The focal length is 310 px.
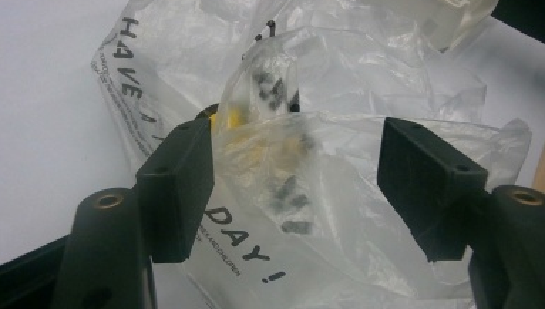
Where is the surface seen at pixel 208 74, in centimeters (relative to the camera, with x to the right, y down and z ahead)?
(-4.6, -5.7, 22.2)

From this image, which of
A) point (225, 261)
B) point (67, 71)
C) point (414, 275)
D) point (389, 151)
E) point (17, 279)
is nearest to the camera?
point (17, 279)

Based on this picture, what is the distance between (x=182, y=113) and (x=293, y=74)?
0.086m

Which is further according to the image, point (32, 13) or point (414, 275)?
point (32, 13)

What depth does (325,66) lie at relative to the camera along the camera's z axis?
27.3cm

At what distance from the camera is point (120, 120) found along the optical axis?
193 millimetres

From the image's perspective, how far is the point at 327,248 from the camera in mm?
146

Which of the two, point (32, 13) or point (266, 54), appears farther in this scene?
point (32, 13)

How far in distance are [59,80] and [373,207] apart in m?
0.250

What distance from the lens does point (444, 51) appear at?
0.392 meters

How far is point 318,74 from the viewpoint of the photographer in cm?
27.8

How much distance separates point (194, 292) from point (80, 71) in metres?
0.199

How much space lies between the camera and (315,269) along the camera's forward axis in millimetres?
179

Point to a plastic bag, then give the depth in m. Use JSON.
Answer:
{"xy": [318, 121], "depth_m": 0.170}

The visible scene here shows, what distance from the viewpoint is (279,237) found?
14.8 cm

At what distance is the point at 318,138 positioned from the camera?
17.5 centimetres

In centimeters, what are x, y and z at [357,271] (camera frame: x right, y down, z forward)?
(3.9, 5.3, 14.1)

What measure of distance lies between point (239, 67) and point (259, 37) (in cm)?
3.3
